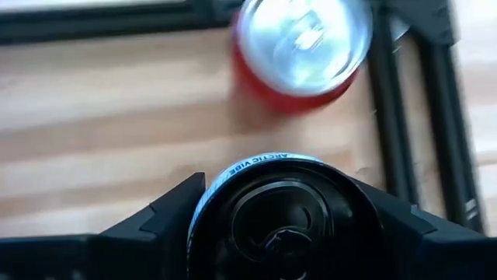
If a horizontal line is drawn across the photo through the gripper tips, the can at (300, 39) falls above it.
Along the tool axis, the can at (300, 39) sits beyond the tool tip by 18 millimetres.
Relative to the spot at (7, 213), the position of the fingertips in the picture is higher.
